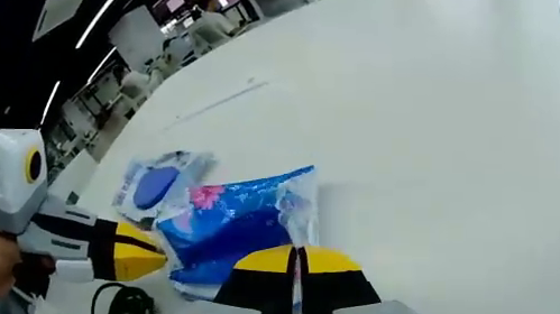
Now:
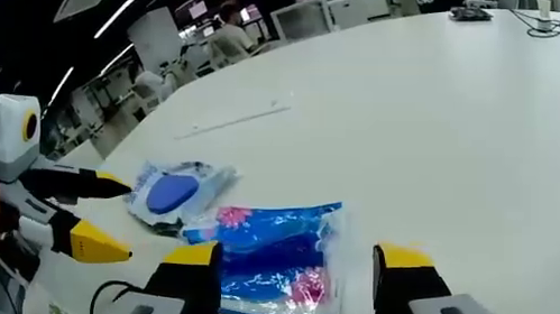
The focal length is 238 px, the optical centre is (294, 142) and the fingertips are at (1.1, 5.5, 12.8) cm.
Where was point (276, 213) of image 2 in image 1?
[247, 187]
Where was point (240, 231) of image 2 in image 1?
[215, 211]
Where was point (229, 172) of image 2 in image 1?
[206, 157]
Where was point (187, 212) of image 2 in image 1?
[167, 202]
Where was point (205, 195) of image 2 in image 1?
[185, 182]
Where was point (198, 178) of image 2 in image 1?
[178, 167]
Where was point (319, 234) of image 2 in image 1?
[278, 207]
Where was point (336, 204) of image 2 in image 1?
[306, 168]
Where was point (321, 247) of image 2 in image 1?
[283, 220]
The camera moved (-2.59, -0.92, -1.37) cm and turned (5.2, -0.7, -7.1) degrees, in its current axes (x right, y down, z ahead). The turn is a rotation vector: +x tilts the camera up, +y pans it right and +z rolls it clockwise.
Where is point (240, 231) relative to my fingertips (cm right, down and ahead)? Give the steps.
In image 1: (215, 211)
Lens distortion: too large to triangulate
Depth ≈ 20.2 cm
Right of the camera ≈ -4.9 cm
Down from the camera ≈ 8.2 cm
From the fingertips = (right, down, depth) - fingertips = (-4.9, 8.2, 20.2) - (1.1, 5.5, 12.8) = (-6.0, 2.7, 7.4) cm
Between the fingers? no
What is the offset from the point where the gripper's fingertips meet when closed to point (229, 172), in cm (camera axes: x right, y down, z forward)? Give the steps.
In image 1: (206, 157)
Lens distortion: too large to triangulate
Depth ≈ 29.6 cm
Right of the camera ≈ -8.3 cm
Down from the camera ≈ 3.9 cm
From the fingertips = (right, down, depth) - fingertips = (-8.3, 3.9, 29.6) - (1.1, 5.5, 12.8) = (-9.4, -1.6, 16.8) cm
Between the fingers? no
